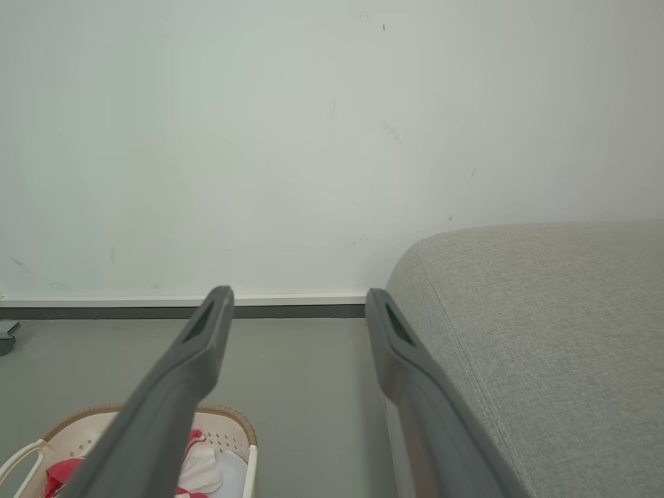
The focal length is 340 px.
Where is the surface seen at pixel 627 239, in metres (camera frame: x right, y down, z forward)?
(0.318, -0.010, 0.380)

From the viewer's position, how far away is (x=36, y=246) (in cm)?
74.0

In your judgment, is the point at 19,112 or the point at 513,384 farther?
the point at 19,112

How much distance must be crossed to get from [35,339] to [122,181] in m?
0.50

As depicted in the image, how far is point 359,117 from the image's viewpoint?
2.051 ft

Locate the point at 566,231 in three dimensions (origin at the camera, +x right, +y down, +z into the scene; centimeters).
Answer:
(27.7, -2.0, 42.1)

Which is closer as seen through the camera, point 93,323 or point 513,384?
point 513,384

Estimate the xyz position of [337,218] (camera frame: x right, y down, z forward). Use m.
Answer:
(0.009, -0.063, 0.713)

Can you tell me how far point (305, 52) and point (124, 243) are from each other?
0.56 meters

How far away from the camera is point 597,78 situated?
596mm

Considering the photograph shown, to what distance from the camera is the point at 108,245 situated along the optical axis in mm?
739

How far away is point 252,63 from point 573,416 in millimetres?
632

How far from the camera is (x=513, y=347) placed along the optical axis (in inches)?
10.89

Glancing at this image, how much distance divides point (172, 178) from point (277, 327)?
40.3 cm

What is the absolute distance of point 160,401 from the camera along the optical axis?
0.214 feet

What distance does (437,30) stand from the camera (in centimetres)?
56.6

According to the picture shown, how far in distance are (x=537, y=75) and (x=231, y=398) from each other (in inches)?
30.84

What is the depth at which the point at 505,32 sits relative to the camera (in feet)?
1.86

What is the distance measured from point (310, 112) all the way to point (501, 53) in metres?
0.32

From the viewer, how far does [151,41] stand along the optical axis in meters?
0.57

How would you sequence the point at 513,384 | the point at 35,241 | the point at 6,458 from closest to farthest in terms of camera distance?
1. the point at 513,384
2. the point at 6,458
3. the point at 35,241

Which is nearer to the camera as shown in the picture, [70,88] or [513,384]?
[513,384]

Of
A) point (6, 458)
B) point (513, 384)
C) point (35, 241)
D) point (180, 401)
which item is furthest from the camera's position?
point (35, 241)
